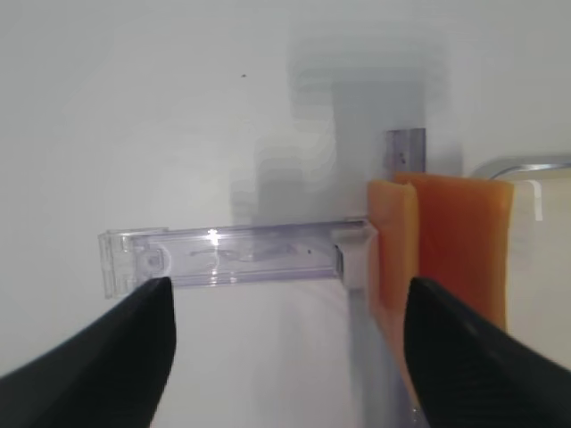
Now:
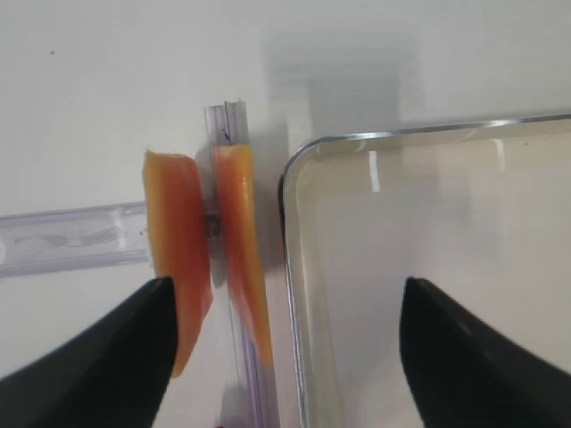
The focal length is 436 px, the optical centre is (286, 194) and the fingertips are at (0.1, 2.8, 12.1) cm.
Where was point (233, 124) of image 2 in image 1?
[411, 148]
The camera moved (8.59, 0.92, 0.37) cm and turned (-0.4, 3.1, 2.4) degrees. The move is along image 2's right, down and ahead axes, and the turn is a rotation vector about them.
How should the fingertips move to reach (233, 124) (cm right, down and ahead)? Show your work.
Match in image 1: (411, 148)
Lens distortion: small
Corrected for the turn = (411, 148) rotated by (0.4, -3.1, -2.4) degrees = (384, 141)
Shift in x = 384 − 233 = 151 px
Pixels from centre = 384 − 286 = 98 px
Depth = (focal length × move right − pixels from centre × move ahead) / shift = (436 × 8.59 − 98 × 0.37) / 151 = (3745.24 − 36.26) / 151 = 3708.98 / 151 = 24.6 cm
Right of the camera = (x − centre x) × depth / focal length = (233 − 286) × 24.6 / 436 = -3.0 cm
Down from the camera = (y − centre y) × depth / focal length = (124 − 194) × 24.6 / 436 = -3.9 cm
Offset = (right, down, depth) − fingertips = (-3.0, -3.9, 24.6) − (0.1, 2.8, 12.1) = (-3.1, -6.7, 12.5) cm
Between the fingers? no
